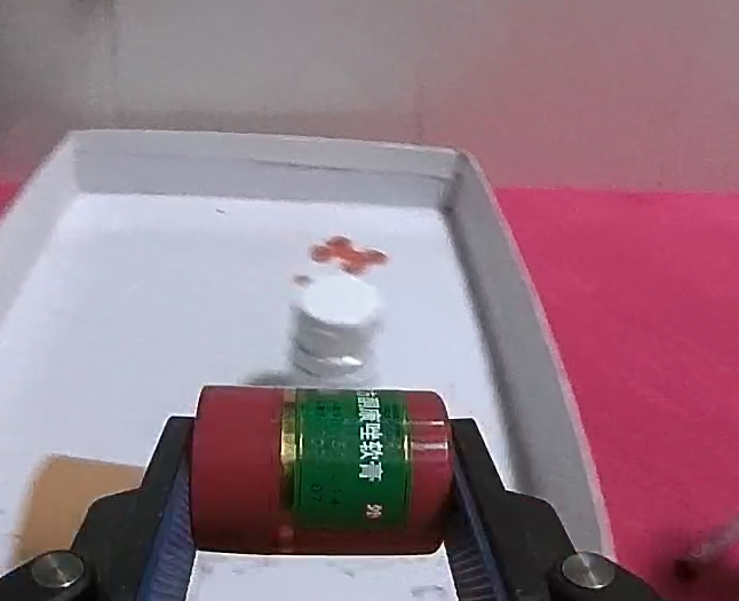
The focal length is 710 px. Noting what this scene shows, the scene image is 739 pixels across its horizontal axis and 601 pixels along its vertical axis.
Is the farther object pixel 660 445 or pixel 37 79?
pixel 37 79

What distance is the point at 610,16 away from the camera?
42.6 cm

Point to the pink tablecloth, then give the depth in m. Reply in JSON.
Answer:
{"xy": [728, 325], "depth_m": 0.371}

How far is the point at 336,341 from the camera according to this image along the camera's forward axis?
0.252 m

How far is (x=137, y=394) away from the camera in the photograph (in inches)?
11.39

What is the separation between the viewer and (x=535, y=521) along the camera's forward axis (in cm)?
9.0

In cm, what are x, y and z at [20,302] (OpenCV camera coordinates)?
(-17.7, 0.2, 32.8)

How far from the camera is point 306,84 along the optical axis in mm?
426

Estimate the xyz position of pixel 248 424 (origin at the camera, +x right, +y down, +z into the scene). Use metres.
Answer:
(-0.018, 0.019, 0.105)

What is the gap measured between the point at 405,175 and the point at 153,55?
17.3 centimetres

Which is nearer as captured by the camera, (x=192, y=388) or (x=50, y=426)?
(x=50, y=426)

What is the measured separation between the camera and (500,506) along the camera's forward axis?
9.2cm

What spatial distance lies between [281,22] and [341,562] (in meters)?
0.310

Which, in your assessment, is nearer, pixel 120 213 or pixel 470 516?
pixel 470 516

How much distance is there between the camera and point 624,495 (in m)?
0.272

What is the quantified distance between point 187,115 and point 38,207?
115 mm

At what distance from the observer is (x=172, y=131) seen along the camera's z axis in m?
0.411
